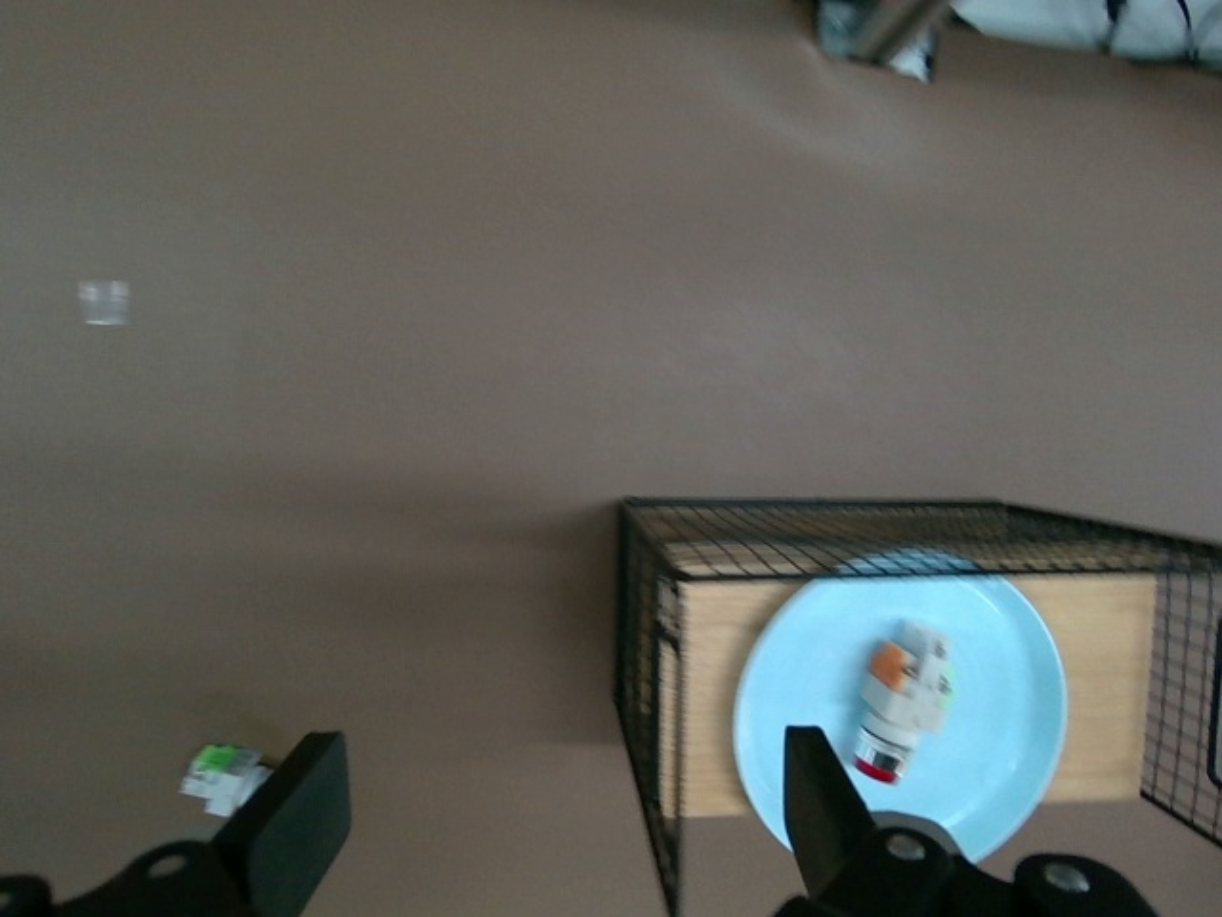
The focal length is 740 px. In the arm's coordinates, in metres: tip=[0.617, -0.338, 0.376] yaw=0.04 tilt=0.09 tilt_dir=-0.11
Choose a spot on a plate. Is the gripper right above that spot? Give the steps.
Plate: at (978, 774)
Where the gripper would land: (557, 500)
Gap right in the image ≈ 0.234 m
Gap up in the image ≈ -0.143 m
Image right, in the arm's axes = (cos(yaw), sin(yaw)) = (cos(0.04), sin(0.04)) = (0.999, 0.040)
Image up, in the arm's axes = (-sin(yaw), cos(yaw)) = (-0.040, 0.999)
Move = gap right × image right + gap up × image up = 0.234 × (0.999, 0.040) + (-0.143) × (-0.040, 0.999) = (0.239, -0.133) m
Target = tip + move = (0.617, -0.338) + (0.239, -0.133) = (0.856, -0.471) m
Length of the move = √(0.239² + (-0.133)²) = 0.274 m
Lined up (within 0.02 m)? 0.274 ≥ 0.02, so no
